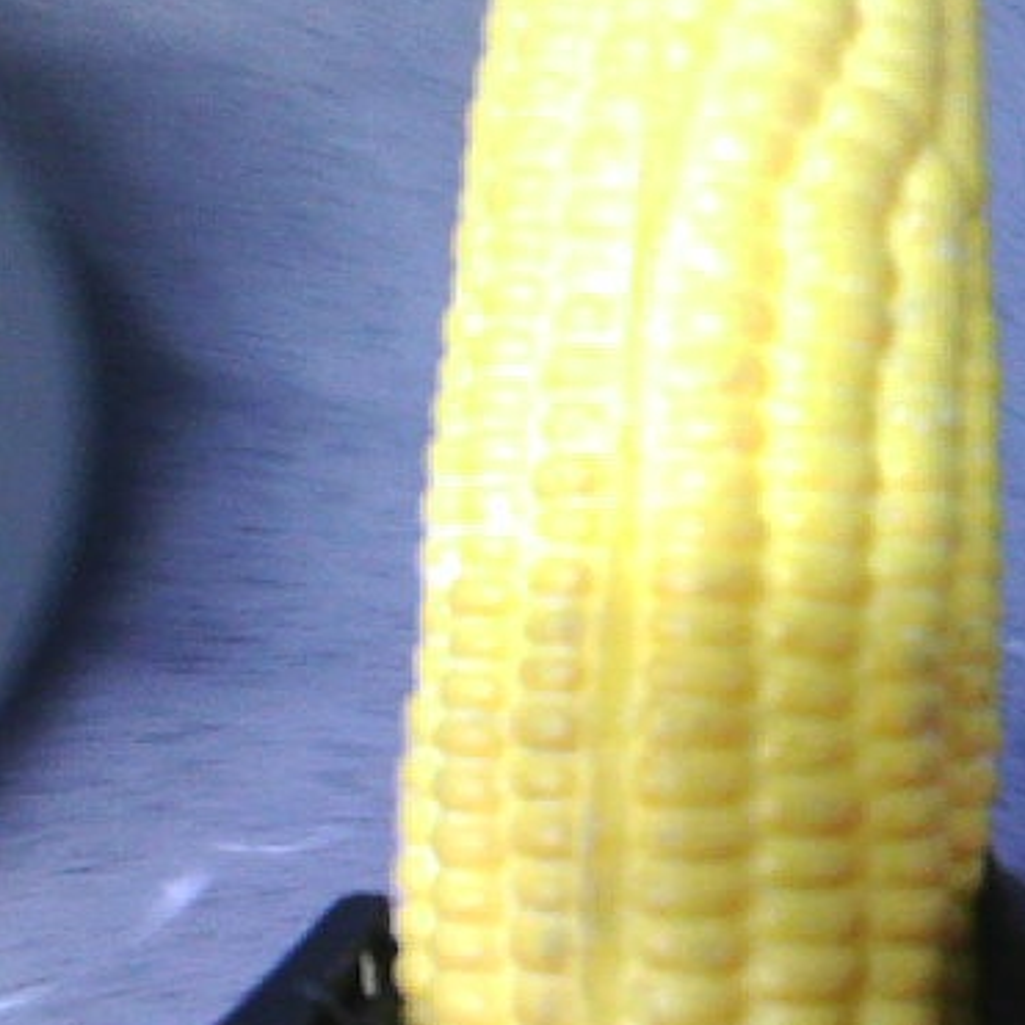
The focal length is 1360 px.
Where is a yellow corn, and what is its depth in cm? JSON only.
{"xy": [705, 703], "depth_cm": 8.7}
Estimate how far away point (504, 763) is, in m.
0.09
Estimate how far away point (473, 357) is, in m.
0.10
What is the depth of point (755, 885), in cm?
8.7
